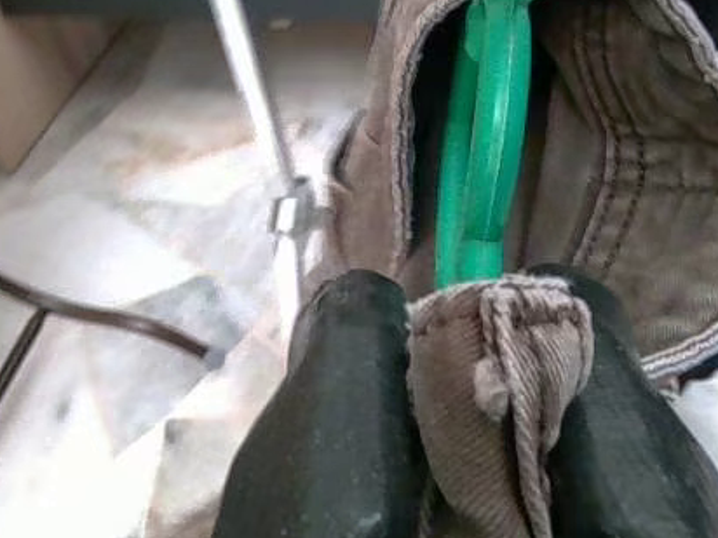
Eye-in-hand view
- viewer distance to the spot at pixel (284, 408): 6 cm
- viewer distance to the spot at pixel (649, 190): 11 cm
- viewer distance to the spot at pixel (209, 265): 103 cm
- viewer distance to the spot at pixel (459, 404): 6 cm
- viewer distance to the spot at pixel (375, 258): 12 cm
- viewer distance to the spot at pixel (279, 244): 67 cm
